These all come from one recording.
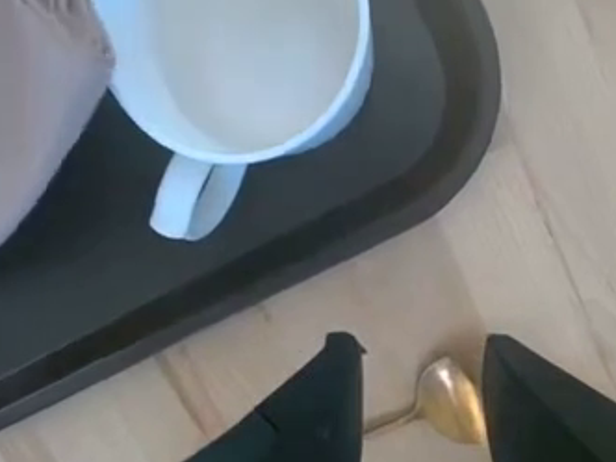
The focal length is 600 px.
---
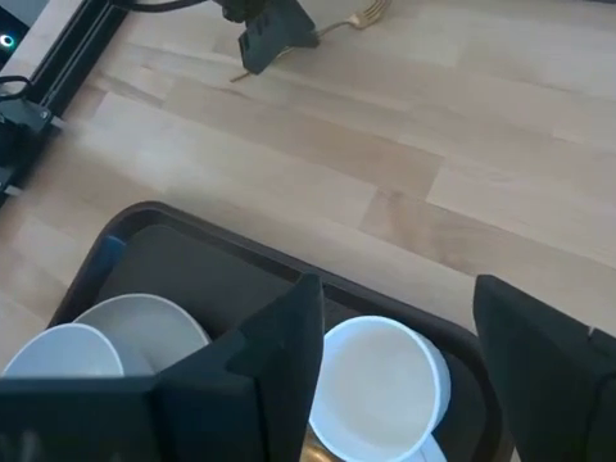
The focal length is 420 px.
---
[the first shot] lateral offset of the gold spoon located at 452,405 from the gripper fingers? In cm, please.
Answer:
2.9cm right
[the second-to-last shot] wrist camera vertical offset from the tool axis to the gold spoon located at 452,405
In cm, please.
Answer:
11.2cm down
